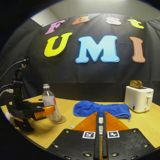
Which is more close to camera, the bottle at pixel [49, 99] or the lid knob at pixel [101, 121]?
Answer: The lid knob
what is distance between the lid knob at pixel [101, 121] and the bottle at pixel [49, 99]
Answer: Approximately 232mm
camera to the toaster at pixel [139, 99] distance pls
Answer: Approximately 265mm
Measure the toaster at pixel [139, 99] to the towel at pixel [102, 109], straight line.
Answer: Approximately 225mm
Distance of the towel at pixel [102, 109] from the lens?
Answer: Approximately 366mm
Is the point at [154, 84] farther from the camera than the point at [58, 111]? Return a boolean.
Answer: True
